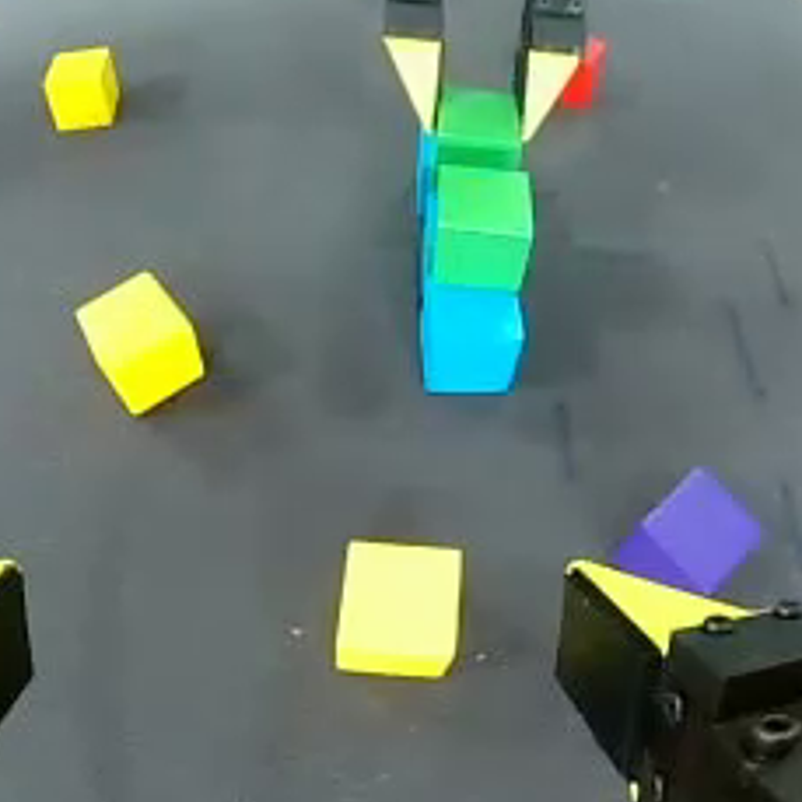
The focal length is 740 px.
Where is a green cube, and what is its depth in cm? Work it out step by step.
Position in the image: (481, 225)
Edges: (431, 223), (529, 231)
Apparent size = √((529 - 431)² + (231 - 223)²) = 98 px
Physical size ≈ 3.1 cm
Distance = focal length × physical size / apparent size = 740 × 3.1 / 98 = 23.4 cm
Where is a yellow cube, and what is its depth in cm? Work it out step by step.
Position in the image: (138, 330)
Edges: (112, 288), (174, 394)
Apparent size = √((174 - 112)² + (394 - 288)²) = 123 px
Physical size ≈ 4.2 cm
Distance = focal length × physical size / apparent size = 740 × 4.2 / 123 = 25.3 cm
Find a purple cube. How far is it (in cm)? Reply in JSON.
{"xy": [698, 534], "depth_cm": 18.4}
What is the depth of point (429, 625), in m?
0.175
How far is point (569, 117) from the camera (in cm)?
35.6
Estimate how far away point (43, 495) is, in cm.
23.4
